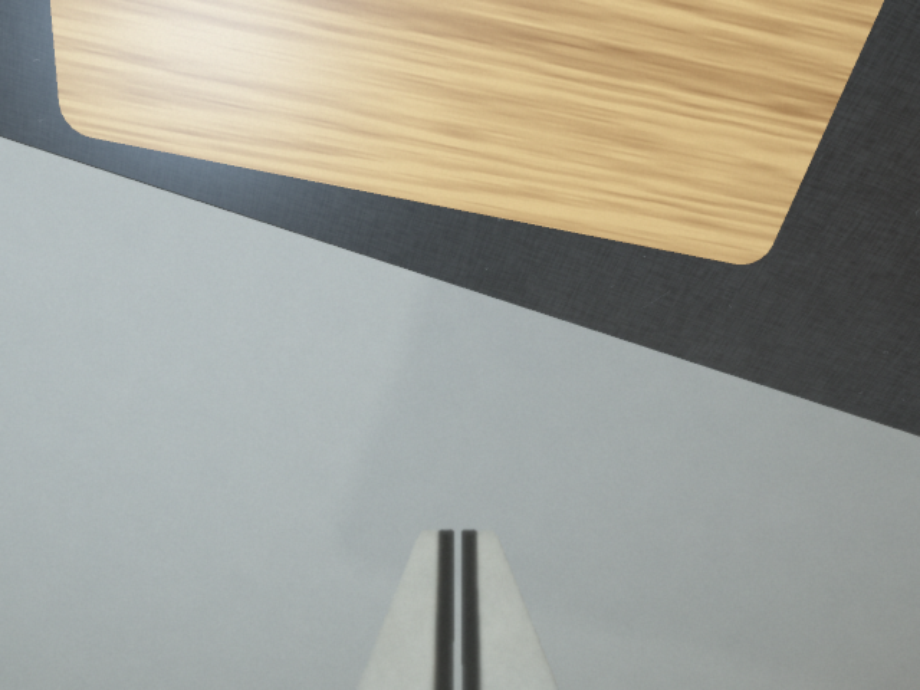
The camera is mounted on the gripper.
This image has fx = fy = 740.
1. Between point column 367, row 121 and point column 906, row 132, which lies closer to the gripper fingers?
Point column 367, row 121.
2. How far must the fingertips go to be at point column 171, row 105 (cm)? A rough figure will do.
Approximately 37 centimeters.
